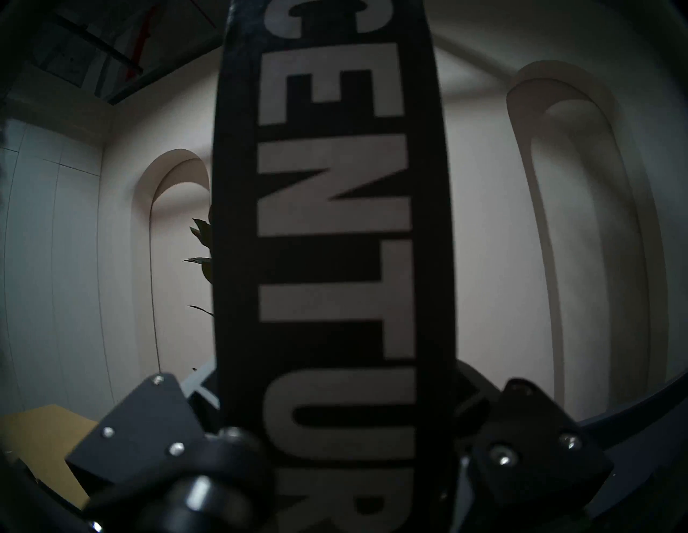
The range from the camera to the point at (584, 216) is one hundred twenty-four centimetres.
Weighing the point at (181, 343) against the point at (547, 351) for camera distance, the nearer is the point at (547, 351).
The nearer to the camera, of the point at (159, 76) and the point at (563, 115), is the point at (563, 115).
A string stretched from the point at (181, 343) to the point at (545, 251) would measure two hundred forty-four centimetres.
